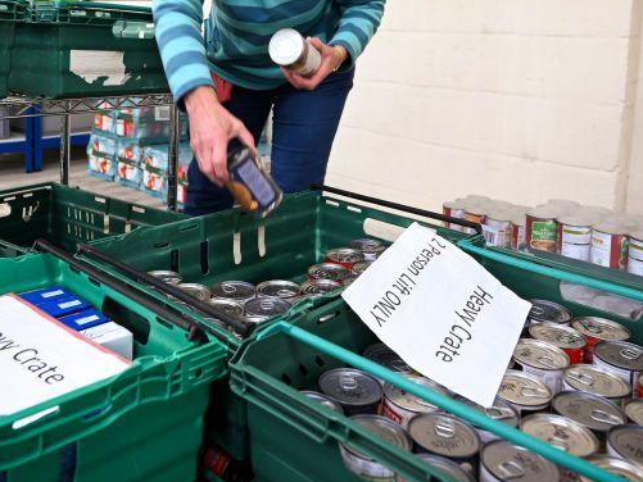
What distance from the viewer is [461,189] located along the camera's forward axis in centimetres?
284

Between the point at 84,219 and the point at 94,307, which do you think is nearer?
the point at 94,307

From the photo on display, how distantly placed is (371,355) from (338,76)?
2.58 ft

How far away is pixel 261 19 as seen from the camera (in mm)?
1443

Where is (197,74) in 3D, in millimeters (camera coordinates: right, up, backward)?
(-220, 293, -1170)

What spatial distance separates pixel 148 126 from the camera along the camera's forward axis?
149 inches

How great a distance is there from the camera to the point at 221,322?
0.86m

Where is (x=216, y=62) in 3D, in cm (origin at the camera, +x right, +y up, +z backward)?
(-25, 43, -159)

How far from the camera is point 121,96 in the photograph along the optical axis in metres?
1.92

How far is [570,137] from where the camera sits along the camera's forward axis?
2.51m

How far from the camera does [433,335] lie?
944 mm

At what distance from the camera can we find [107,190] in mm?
3898

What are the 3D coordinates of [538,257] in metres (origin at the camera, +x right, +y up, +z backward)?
(0.39, -0.02, -1.30)

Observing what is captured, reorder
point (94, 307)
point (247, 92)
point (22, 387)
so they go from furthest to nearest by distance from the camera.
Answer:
point (247, 92) → point (94, 307) → point (22, 387)

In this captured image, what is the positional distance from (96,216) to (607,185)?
172cm

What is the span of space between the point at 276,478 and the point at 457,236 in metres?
0.64

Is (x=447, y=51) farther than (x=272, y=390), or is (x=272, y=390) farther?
(x=447, y=51)

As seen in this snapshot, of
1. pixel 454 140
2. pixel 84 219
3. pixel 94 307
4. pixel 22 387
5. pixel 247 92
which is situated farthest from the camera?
pixel 454 140

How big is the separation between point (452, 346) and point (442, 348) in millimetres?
21

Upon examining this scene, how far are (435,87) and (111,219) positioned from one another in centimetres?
155

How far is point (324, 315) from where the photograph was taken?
3.05 ft

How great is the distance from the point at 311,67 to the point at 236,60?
0.97 feet

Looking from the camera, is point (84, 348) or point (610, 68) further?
point (610, 68)
